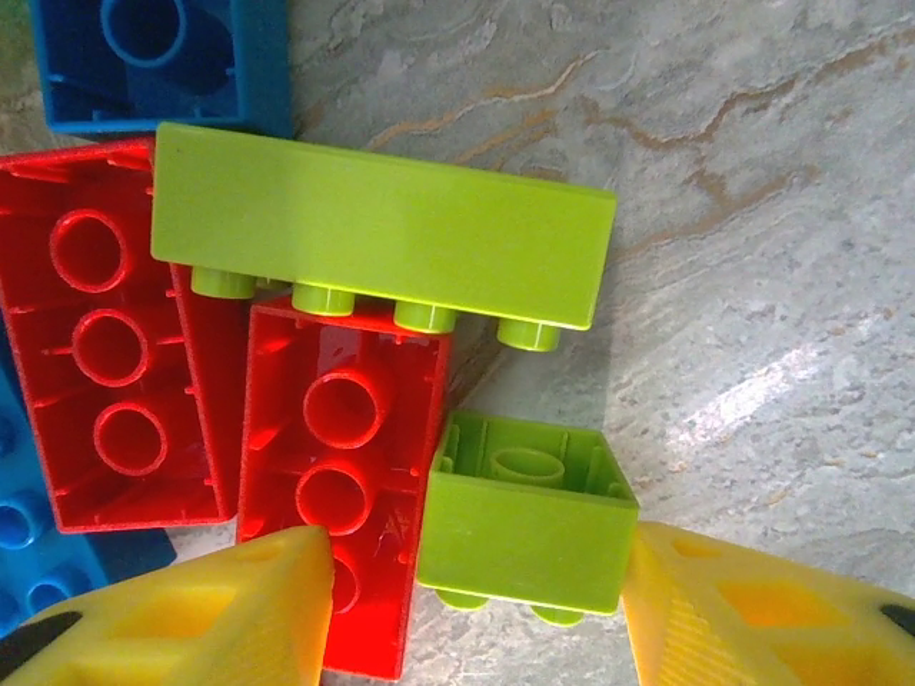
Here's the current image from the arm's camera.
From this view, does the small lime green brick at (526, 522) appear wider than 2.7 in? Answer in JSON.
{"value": false}
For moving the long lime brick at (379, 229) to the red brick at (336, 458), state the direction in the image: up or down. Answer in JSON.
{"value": "down"}
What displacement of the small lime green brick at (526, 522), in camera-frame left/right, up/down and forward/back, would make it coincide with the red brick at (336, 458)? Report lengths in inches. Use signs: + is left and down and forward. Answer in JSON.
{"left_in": 1.2, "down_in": -0.3, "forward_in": 0.5}
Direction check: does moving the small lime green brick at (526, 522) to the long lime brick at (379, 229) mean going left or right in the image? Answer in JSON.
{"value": "left"}
